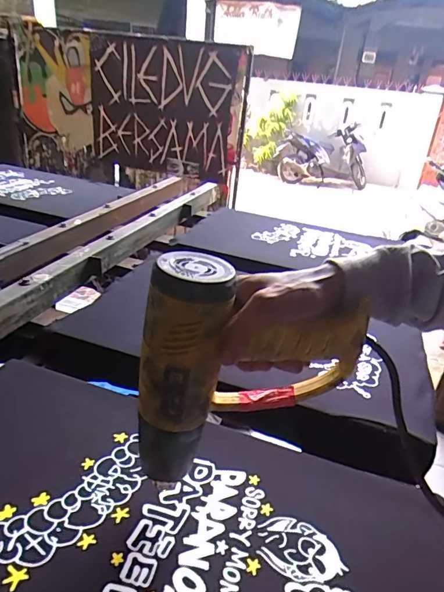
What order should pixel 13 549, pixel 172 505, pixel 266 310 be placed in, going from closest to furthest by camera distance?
pixel 266 310 < pixel 13 549 < pixel 172 505

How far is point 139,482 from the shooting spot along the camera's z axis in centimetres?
47.6

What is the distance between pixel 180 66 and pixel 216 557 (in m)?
2.356

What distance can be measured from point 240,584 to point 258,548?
0.039 m

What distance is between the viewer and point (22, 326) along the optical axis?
28.58 inches

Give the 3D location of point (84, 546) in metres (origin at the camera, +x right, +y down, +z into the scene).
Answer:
(-0.131, 0.239, 0.410)

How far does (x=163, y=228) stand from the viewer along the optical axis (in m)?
1.152

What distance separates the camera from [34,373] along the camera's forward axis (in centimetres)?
61.2

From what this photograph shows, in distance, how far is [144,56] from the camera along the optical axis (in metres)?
2.230

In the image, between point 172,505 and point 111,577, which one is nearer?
point 111,577

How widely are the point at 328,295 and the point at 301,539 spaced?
260mm

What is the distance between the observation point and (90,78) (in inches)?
96.77

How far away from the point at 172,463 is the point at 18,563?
175 millimetres

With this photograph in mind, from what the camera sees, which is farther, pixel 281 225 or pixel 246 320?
pixel 281 225

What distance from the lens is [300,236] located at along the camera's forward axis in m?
1.187

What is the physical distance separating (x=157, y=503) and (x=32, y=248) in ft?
2.234

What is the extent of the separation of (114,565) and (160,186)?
1162mm

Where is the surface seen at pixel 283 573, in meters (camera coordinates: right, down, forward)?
(0.058, 0.261, 0.406)

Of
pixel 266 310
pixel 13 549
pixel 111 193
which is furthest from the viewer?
pixel 111 193

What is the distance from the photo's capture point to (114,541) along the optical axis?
0.416 meters

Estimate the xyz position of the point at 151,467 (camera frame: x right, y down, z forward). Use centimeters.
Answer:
(-8.0, 19.7, 49.3)

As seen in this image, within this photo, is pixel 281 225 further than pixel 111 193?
No

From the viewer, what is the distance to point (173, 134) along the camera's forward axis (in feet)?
9.001
